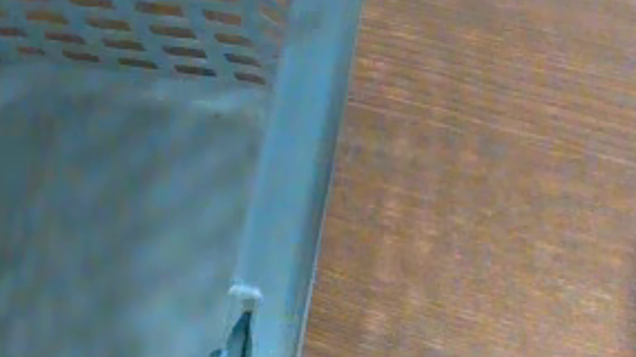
1. Is point (257, 99) less than 17 cm out from the lens?
no
2. Distance of point (574, 266) from the lens, in cm?
approximately 41.5 cm
3. Quick one: depth of point (230, 257), in cm?
approximately 40.1 cm
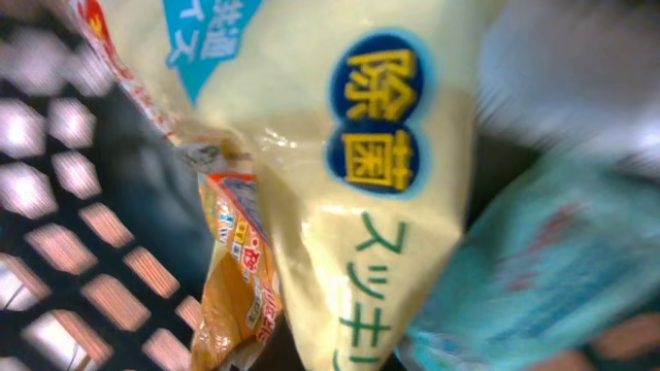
4. Is point (499, 217) less than 28 cm out from the lens?
yes
5. Distance of point (553, 132) from the lens, in cm?
approximately 12.1 cm
6. Quick one: depth of point (592, 188), in cm?
approximately 12.3 cm
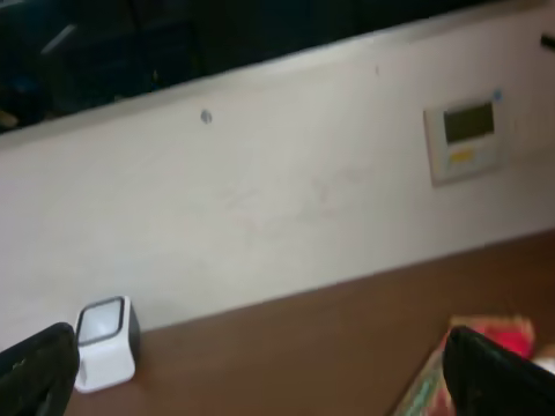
7. Is point (445, 184) less than 100 cm out from the lens?
yes
8. Distance of point (465, 390) from the lens, in cm?
approximately 8.7 cm
9. Quick one: depth of point (345, 316), in cm?
approximately 57.2 cm
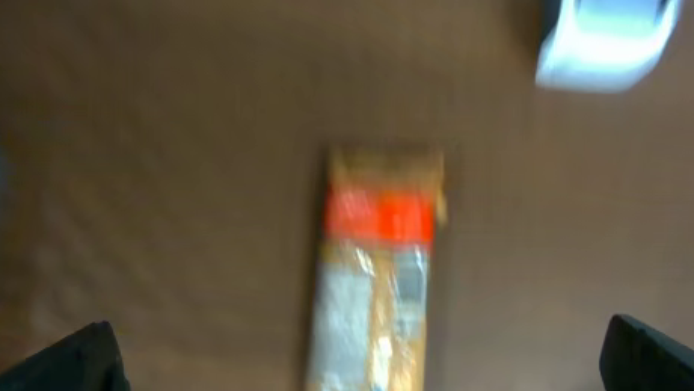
10. Is point (169, 148) less than 27 cm out from the lens?
no
11. Distance of point (658, 198) from the lens, in cm?
approximately 39.2 cm
12. Quick one: depth of point (198, 197), in cm?
approximately 38.4 cm
